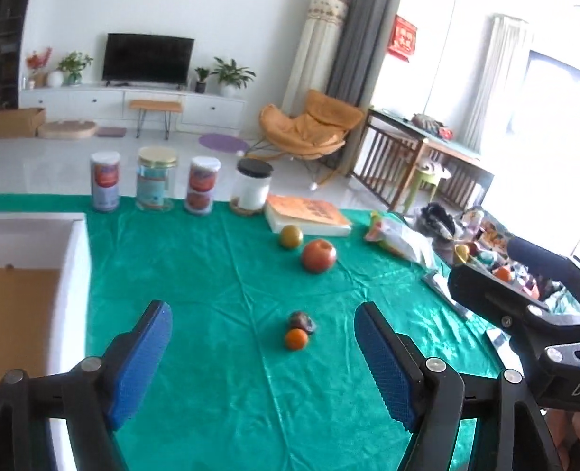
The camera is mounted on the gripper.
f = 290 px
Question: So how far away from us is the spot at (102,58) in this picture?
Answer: 1.94 m

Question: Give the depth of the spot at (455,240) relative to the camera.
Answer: 0.97 m

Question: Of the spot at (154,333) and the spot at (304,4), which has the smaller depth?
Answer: the spot at (154,333)

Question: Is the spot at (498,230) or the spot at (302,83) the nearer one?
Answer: the spot at (498,230)

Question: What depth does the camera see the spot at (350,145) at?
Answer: 2.58 m

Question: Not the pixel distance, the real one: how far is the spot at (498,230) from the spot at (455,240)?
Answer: 0.61 m

